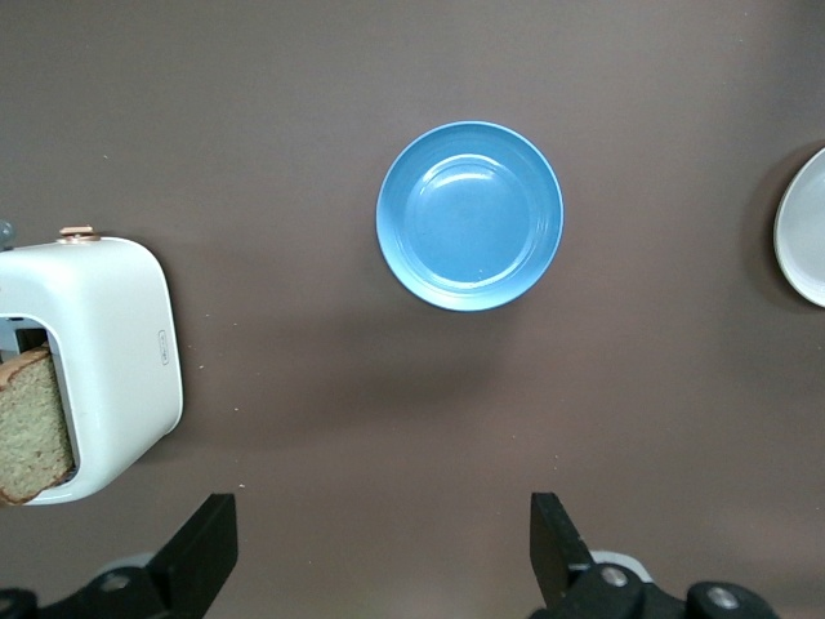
Query: Camera distance of the bread at [35, 448] (meters)? Number only.
Result: 0.400
Query: How far in the gripper's pointing direction does the blue plate at [471, 212] lie beyond the fingertips (meters)? Number only.
Result: 0.393
Query: The gripper tips — how far from the toaster at [87, 293] (meters)? Number only.
Result: 0.379
Query: Sideways adjustment for the blue plate at [471, 212] (meters)? Number only. Count right as positive.
Result: 0.069
Query: What vertical offset, in the gripper frame, lies between the blue plate at [471, 212] and the gripper's approach axis (meters)? Number only. Use signs: + is up.
Result: 0.140
Query: Does the bread at [35, 448] lie on the left-hand or right-hand side of the gripper?
Result: left
